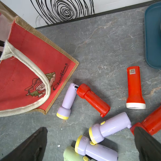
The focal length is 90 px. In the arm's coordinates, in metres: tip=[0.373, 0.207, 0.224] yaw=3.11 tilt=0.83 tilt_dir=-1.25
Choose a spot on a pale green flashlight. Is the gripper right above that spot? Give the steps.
Pale green flashlight: pixel (72, 155)
Going straight down, the gripper lands at: (113, 118)
Gap right in the picture ≈ -0.131 m
Gap up in the picture ≈ -0.103 m
Picture right, in the arm's axes = (cos(yaw), sin(yaw)) = (cos(3.11), sin(3.11)) = (-1.000, 0.032)
Picture up, in the arm's axes = (-sin(yaw), cos(yaw)) = (-0.032, -1.000)
Move = gap right * picture right + gap up * picture up = -0.131 * (-1.000, 0.032) + (-0.103) * (-0.032, -1.000) = (0.134, 0.099) m
Goal = tip + move = (0.373, 0.207) + (0.134, 0.099) = (0.507, 0.306) m
Length of the move = sqrt(0.134^2 + 0.099^2) = 0.167 m
Lined up (within 0.02 m)? 0.167 >= 0.02, so no
